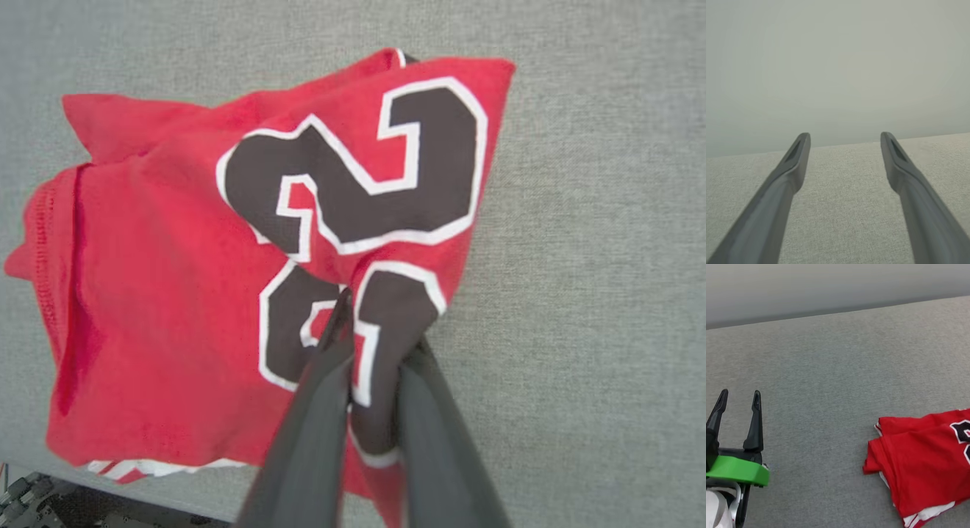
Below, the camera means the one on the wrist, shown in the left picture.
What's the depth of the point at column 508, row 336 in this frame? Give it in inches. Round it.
It's roughly 6 inches from the lens.
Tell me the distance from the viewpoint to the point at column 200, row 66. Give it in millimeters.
Close to 195 millimeters.
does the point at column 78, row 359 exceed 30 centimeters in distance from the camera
No.
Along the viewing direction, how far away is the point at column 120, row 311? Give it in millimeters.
I'd say 158 millimeters.
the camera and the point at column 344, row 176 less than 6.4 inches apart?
Yes.
